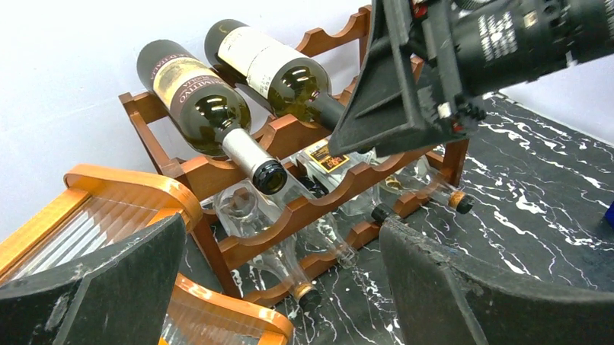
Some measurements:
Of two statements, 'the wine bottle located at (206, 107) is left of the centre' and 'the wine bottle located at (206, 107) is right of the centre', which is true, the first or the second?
the first
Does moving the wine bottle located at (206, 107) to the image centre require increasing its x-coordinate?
yes
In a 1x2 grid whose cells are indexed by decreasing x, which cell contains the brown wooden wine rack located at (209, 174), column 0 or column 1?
column 1
